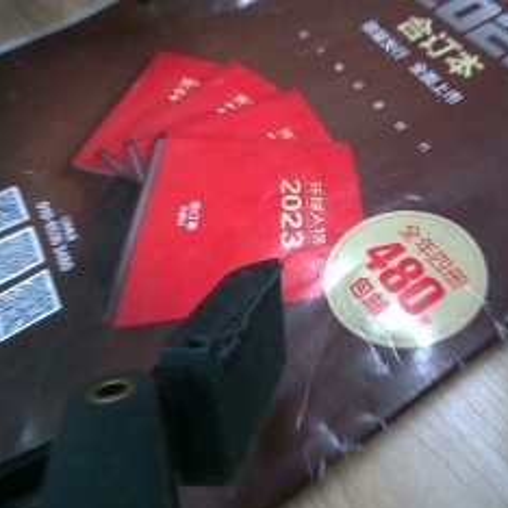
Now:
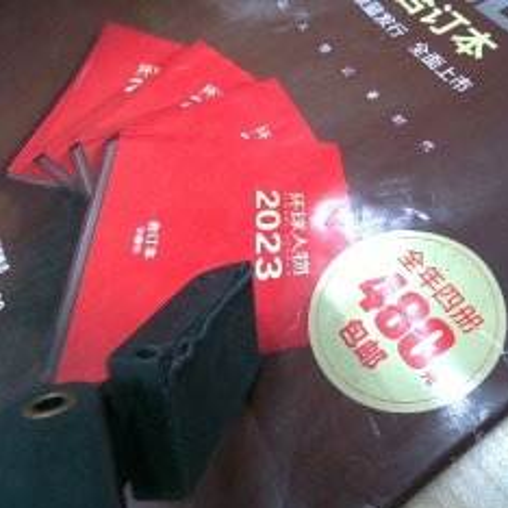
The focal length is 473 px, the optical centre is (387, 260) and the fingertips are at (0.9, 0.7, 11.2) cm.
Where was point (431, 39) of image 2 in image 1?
[428, 61]
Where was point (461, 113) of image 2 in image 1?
[452, 121]
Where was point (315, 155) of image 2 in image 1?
[331, 152]
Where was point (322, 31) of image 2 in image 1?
[336, 54]
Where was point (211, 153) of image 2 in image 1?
[243, 149]
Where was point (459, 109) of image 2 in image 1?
[450, 117]
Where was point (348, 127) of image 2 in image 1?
[358, 130]
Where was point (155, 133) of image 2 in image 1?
[195, 133]
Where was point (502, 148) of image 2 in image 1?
[486, 148]
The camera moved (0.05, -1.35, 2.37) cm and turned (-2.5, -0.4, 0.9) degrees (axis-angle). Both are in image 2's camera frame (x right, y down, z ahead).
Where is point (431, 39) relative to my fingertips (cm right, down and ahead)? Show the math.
In image 1: (428, 61)
Lens distortion: small
With the camera's turn undone = (428, 61) rotated by (2.5, 0.4, -0.9) degrees = (429, 35)
Shift in y = 35 - 39 = -4 px, too small to triangulate
Estimated depth ~ 14.8 cm
Right of the camera = (x - centre x) * depth / focal length = (431 - 387) * 14.8 / 473 = 1.4 cm
Down from the camera = (y - centre y) * depth / focal length = (39 - 260) * 14.8 / 473 = -6.9 cm
Offset = (right, down, depth) - fingertips = (1.4, -6.9, 14.8) - (0.9, 0.7, 11.2) = (0.5, -7.6, 3.6) cm
Between the fingers? no
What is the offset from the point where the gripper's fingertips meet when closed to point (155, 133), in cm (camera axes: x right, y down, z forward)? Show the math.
In image 1: (195, 133)
Lens distortion: small
With the camera's turn undone = (195, 133) rotated by (2.5, 0.4, -0.9) degrees = (194, 114)
Shift in x = 194 - 155 = 39 px
Pixels from centre = 194 - 387 = -193 px
Depth = (focal length * move right - pixels from centre * move ahead) / shift = (473 * 0.05 - (-193) * 2.37) / 39 = (23.65 - (-457.41)) / 39 = 481.06 / 39 = 12.3 cm
Right of the camera = (x - centre x) * depth / focal length = (155 - 387) * 12.3 / 473 = -6.0 cm
Down from the camera = (y - centre y) * depth / focal length = (133 - 260) * 12.3 / 473 = -3.3 cm
Offset = (right, down, depth) - fingertips = (-6.0, -3.3, 12.3) - (0.9, 0.7, 11.2) = (-6.9, -4.0, 1.1) cm
Between the fingers? no
